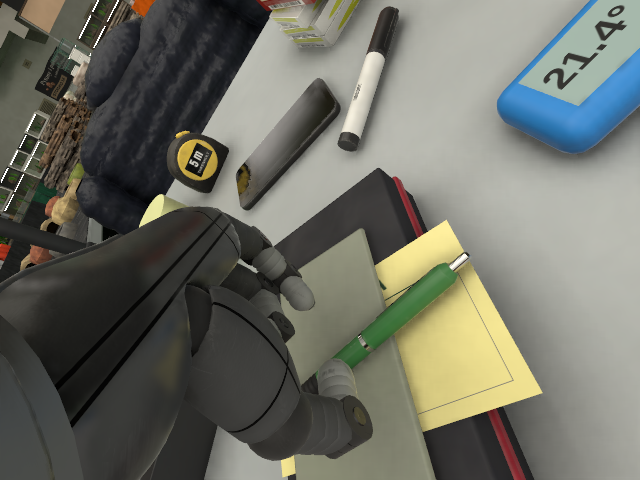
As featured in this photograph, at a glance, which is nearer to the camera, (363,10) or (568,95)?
(568,95)

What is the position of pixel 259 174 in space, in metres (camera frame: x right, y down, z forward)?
(-0.066, -0.072, 0.373)

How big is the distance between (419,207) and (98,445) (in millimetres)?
203

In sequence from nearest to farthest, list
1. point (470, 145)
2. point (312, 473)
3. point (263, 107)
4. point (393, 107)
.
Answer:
point (312, 473) < point (470, 145) < point (393, 107) < point (263, 107)

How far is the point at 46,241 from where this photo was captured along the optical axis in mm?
697

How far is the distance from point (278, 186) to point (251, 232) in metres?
0.221

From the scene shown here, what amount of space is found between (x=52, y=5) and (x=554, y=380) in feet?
39.919

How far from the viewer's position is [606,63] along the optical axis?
0.486ft

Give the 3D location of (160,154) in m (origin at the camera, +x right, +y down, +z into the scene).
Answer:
(-0.378, -0.203, 0.812)

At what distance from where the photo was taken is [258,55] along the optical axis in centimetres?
54.5

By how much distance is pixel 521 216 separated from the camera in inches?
6.84

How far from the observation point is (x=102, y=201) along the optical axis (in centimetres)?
75.9

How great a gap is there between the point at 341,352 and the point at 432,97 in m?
0.192

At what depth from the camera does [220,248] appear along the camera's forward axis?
97 millimetres

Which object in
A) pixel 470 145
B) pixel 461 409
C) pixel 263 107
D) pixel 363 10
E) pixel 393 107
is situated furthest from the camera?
pixel 263 107

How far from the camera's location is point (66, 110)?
2.673 metres

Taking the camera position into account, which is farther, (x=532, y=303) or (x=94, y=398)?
(x=532, y=303)

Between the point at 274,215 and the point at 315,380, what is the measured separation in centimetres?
20.2

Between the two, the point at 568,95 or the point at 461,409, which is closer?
the point at 461,409

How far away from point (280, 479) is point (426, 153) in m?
0.234

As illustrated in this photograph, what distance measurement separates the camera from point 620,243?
0.467 ft

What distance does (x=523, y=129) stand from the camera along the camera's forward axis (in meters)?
0.176

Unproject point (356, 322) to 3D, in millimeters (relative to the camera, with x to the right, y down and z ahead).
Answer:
(18, 40, 167)
